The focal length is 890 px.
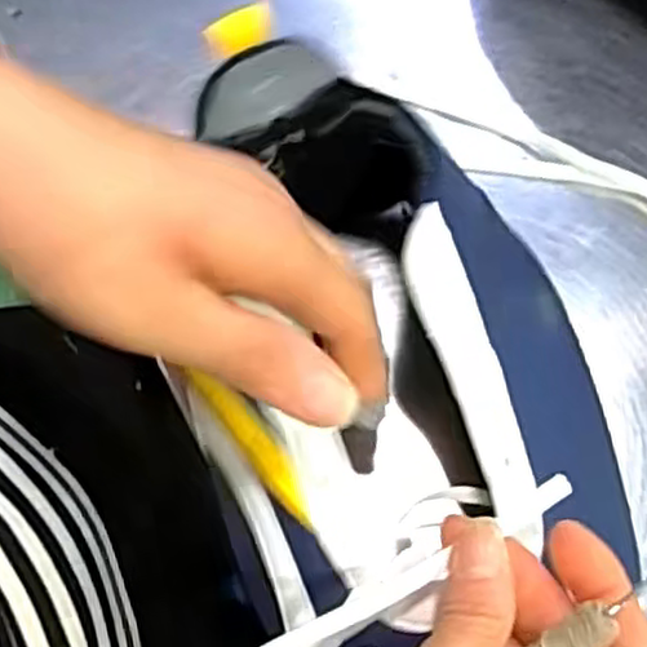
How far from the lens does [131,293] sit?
215 mm

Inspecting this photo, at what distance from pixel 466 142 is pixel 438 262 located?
11.8 cm

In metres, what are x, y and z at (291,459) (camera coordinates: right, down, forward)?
(-0.010, 0.042, 0.272)

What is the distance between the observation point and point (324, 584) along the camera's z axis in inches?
11.10

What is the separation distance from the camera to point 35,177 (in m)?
0.210

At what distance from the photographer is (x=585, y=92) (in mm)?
381

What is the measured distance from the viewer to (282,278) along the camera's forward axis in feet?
0.763

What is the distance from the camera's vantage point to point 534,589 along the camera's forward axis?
24.8cm

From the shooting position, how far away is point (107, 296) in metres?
0.215

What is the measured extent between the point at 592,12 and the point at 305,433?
244 millimetres

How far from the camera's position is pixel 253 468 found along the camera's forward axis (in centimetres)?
28.7

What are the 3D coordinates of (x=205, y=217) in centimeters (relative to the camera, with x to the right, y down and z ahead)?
(-2.8, -2.5, 22.1)

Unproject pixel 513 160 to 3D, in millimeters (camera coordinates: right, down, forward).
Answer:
(78, -65, 368)

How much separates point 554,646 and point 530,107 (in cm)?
23.2

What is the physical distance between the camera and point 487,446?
0.900 ft
